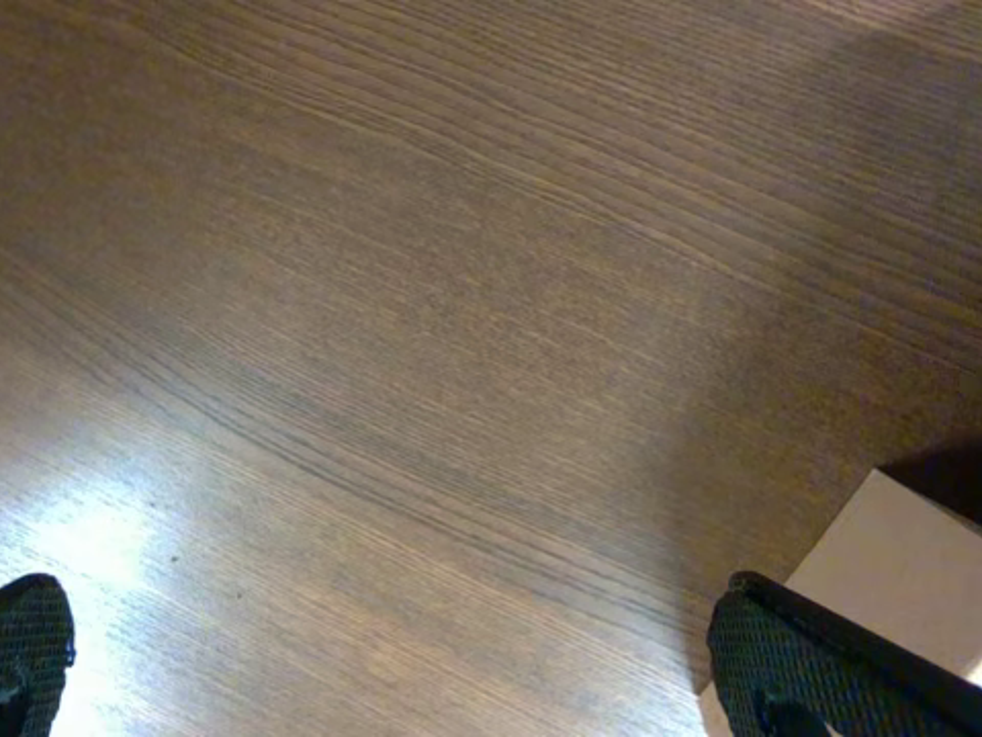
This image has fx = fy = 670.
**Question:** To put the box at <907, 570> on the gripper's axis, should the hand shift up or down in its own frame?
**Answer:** Down.

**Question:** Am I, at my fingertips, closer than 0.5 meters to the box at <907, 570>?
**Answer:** Yes.

